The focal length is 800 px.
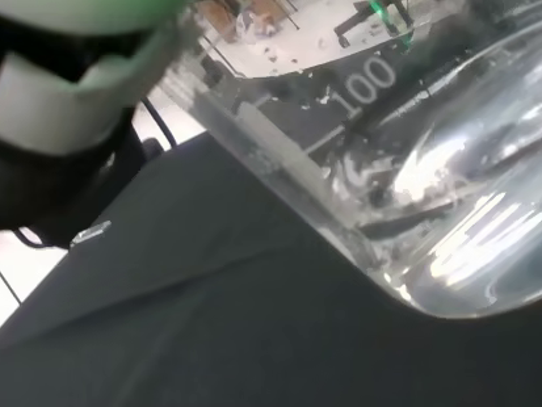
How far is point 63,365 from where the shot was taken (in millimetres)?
521

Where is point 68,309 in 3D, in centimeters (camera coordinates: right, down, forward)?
(-15.7, 8.2, 61.5)

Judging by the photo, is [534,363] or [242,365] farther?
[242,365]

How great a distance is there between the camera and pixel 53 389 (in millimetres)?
496

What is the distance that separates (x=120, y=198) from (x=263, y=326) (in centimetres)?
44.2

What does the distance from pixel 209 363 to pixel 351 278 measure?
0.086 meters

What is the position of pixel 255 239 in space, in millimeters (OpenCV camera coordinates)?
(-10, 24, 524)

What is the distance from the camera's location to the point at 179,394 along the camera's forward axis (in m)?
0.404

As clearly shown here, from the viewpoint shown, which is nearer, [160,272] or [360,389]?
[360,389]

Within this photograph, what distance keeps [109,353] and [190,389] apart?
113mm

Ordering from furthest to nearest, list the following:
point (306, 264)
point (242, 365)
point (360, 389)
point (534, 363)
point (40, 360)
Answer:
point (40, 360), point (306, 264), point (242, 365), point (360, 389), point (534, 363)

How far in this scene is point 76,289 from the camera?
0.646 m

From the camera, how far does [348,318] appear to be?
37.8 centimetres

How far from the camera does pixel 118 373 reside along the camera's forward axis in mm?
464

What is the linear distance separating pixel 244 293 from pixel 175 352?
5.3 cm

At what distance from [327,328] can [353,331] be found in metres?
0.018

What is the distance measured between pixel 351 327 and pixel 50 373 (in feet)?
0.805

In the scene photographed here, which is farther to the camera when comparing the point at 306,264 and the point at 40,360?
the point at 40,360

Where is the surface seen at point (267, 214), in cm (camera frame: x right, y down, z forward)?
(-0.3, 0.8, 55.1)

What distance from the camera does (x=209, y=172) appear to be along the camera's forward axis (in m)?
0.719

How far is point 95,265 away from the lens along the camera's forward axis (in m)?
0.673

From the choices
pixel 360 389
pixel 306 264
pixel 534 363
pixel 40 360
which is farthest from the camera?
pixel 40 360

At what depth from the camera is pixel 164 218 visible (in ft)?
2.228
